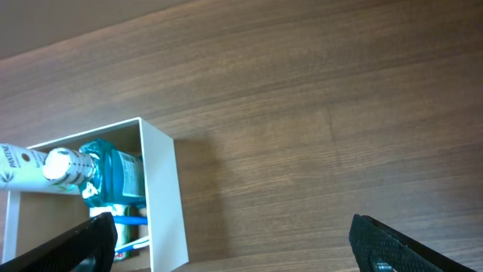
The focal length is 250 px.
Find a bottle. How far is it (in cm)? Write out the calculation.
Position in the image: (98, 168)
Opposite edges: (93, 140), (94, 206)
Size in pixels = √((94 − 93)² + (206 − 140)²) = 66 px
True size ≈ 7.0 cm
Depth = focal length × true size ÷ size in pixels = 250 × 7.0 ÷ 66 = 26.5 cm
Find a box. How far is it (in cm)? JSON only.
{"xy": [44, 214], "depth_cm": 34.2}
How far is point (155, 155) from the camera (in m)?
0.318
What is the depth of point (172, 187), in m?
0.346
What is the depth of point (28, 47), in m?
0.511
